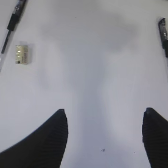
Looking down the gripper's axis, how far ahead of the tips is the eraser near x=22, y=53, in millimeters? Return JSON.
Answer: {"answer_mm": 186}
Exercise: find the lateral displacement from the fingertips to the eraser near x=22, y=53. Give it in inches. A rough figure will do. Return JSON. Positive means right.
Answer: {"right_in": -5}
